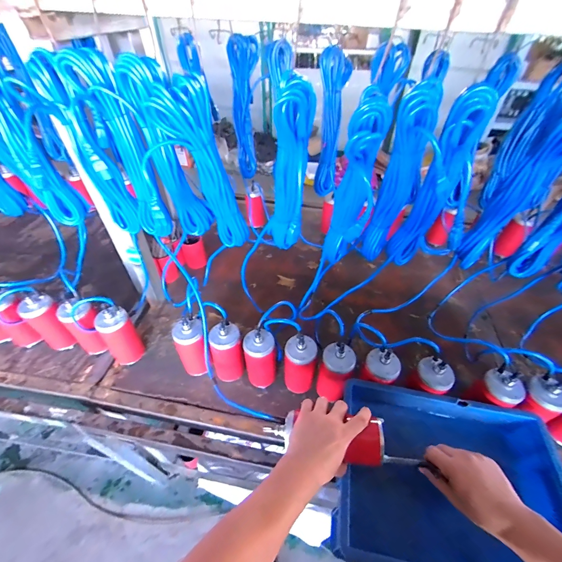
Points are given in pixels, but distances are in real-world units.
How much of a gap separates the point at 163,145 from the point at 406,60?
0.587 metres

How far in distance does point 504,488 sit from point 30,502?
5.672ft

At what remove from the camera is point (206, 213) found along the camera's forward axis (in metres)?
0.685

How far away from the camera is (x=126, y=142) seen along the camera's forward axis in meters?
0.542

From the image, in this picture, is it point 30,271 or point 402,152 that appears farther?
point 30,271

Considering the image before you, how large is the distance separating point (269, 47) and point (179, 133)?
15.88 inches

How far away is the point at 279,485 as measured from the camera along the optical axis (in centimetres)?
40.2

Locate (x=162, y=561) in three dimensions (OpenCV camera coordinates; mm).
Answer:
(-443, 1046, 1063)

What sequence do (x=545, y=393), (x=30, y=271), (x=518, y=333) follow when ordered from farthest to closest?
1. (x=30, y=271)
2. (x=518, y=333)
3. (x=545, y=393)

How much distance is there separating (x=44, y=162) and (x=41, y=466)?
139.4 cm

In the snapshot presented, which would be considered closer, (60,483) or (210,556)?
(210,556)

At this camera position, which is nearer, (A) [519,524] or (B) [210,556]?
(B) [210,556]

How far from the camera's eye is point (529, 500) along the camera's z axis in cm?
55.9

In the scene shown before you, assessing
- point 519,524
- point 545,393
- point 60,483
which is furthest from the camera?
point 60,483

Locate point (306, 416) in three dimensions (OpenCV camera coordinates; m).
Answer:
(0.045, 0.237, 0.497)

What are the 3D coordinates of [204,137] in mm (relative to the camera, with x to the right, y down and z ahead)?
(-136, -257, 511)

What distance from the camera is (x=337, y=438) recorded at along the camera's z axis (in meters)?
0.464

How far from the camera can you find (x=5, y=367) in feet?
2.631

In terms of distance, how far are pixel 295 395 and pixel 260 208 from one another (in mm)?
746

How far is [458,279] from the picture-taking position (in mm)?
1059

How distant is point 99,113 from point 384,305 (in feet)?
3.077

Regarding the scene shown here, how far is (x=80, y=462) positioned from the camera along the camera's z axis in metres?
1.281

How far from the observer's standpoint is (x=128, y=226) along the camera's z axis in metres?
0.712
